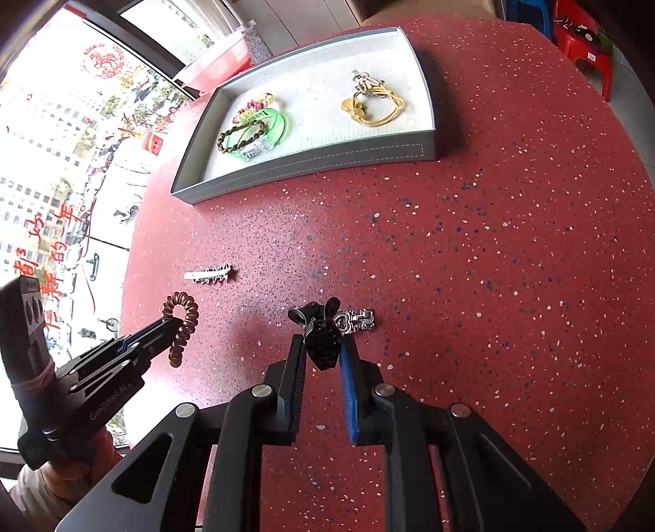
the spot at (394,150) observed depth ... 17.4 cm.
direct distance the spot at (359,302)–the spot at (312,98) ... 24.3 cm.
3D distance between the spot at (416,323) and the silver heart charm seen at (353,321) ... 4.5 cm.
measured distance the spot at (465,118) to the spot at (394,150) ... 8.9 cm.
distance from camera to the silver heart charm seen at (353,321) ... 17.7 cm.
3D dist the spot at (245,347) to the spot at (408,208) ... 18.2 cm.
